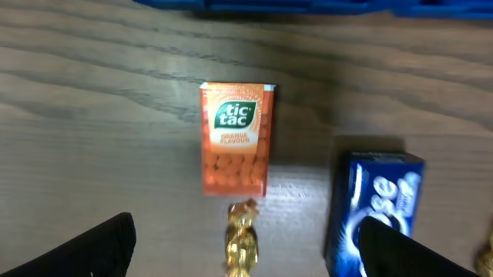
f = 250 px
How wide is the orange box from the gripper's point of view (mm)?
Answer: 37 mm
The orange box length (mm)?
Answer: 64 mm
distance from camera to the orange box (mm)?
Answer: 132 mm
